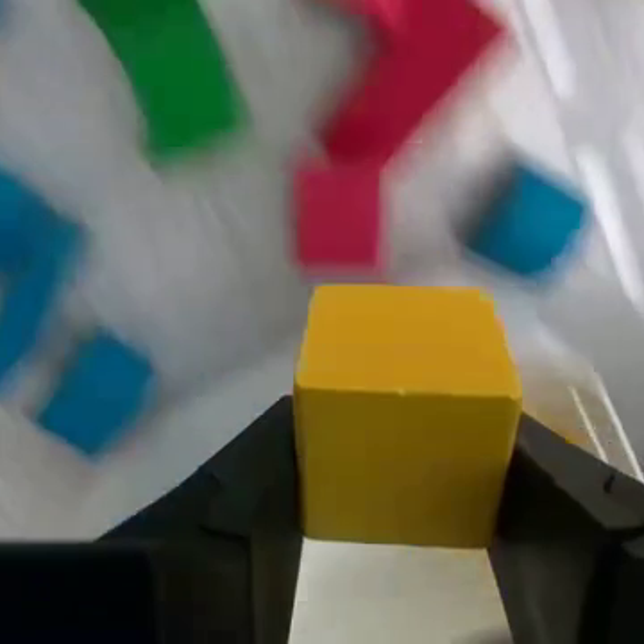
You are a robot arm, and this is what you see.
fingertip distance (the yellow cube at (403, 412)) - 33 millimetres.
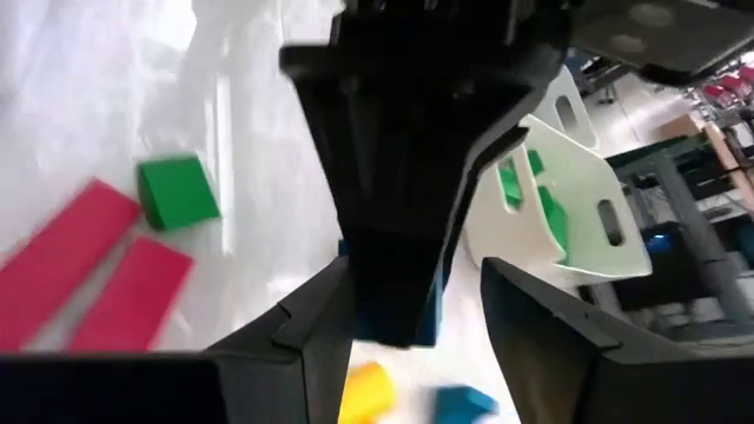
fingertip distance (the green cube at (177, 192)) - 143 millimetres.
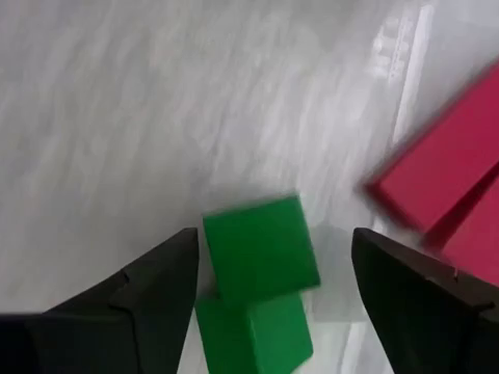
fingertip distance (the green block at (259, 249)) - 9 millimetres.
